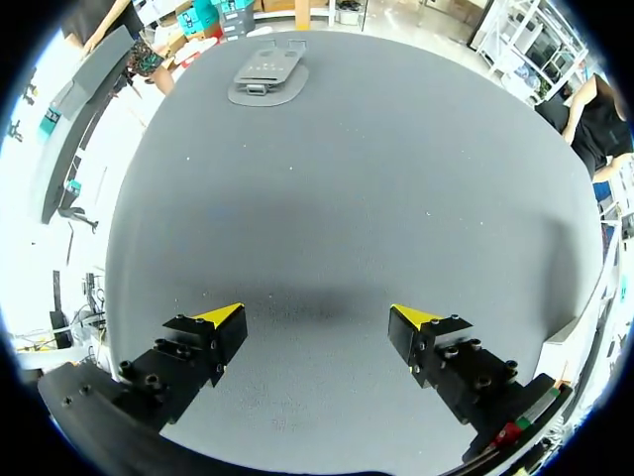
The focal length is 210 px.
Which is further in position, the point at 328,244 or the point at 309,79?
the point at 309,79

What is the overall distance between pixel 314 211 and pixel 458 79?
0.295 meters

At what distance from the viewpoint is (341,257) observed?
0.143m

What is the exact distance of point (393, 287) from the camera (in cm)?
13.9

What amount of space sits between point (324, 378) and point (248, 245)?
113mm

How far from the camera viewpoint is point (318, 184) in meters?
0.153

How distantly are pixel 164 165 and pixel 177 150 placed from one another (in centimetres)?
2.0

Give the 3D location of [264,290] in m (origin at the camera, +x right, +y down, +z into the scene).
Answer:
(-0.038, 0.039, 0.138)

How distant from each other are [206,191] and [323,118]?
0.118 meters

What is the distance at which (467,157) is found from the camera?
162 mm

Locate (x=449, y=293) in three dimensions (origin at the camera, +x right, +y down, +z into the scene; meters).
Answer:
(0.103, 0.048, 0.138)

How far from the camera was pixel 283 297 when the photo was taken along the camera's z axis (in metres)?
0.137

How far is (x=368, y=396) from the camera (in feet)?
0.401

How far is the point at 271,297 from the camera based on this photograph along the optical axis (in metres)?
0.137

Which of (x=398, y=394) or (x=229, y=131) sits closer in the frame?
(x=398, y=394)

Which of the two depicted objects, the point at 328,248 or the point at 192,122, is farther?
the point at 192,122

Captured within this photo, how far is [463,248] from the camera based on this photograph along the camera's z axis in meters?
0.145
